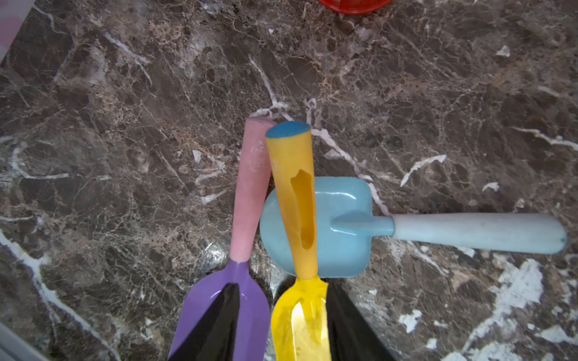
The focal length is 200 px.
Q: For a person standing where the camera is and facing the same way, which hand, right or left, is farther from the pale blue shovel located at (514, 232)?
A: left
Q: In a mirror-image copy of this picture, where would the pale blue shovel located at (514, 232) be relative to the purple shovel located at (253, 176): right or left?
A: left
